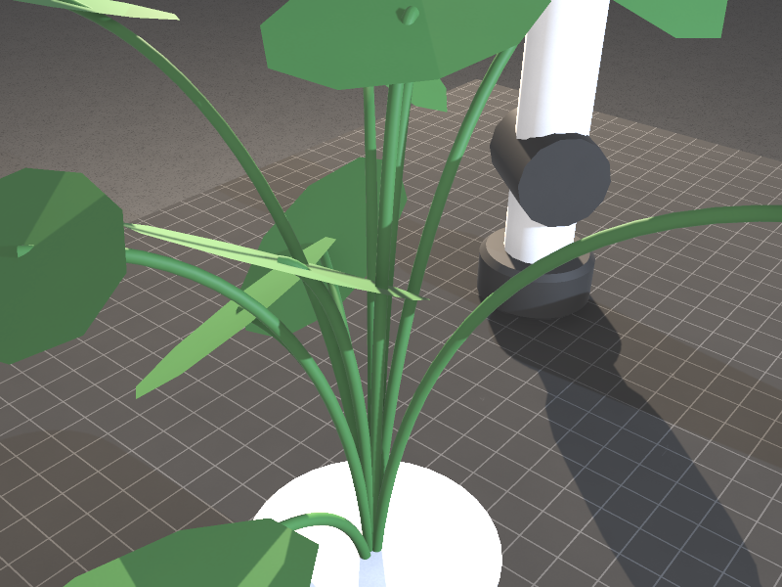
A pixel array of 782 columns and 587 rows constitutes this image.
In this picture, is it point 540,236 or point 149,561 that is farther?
point 540,236

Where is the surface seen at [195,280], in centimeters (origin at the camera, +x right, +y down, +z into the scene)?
(-5.3, -0.4, 24.6)

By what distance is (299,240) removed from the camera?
15.01 inches

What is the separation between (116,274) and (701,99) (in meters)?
3.486

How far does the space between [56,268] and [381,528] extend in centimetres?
14.8

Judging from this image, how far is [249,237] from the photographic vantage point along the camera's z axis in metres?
0.685

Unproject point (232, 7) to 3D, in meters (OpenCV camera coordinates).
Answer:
(-0.765, -1.376, 4.372)

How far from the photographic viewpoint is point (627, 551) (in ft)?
1.406

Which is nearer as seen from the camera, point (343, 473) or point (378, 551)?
point (378, 551)

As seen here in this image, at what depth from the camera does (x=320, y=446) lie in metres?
0.487

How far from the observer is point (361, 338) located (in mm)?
574

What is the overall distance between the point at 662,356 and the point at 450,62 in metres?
0.380

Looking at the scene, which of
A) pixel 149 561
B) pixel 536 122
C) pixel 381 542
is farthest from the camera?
pixel 536 122

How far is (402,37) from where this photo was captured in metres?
0.235

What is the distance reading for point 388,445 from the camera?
299 mm

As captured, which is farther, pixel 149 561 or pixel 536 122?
pixel 536 122

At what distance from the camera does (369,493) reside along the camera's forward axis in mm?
304

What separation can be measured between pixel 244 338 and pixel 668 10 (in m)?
0.348

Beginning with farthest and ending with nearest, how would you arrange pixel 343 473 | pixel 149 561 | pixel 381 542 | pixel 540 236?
pixel 540 236
pixel 343 473
pixel 381 542
pixel 149 561

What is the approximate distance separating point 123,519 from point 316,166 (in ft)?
1.400

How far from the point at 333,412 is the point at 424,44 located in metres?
0.115

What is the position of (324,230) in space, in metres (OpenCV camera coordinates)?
(-0.028, -0.026, 0.378)

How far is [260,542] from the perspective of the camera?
0.775 ft
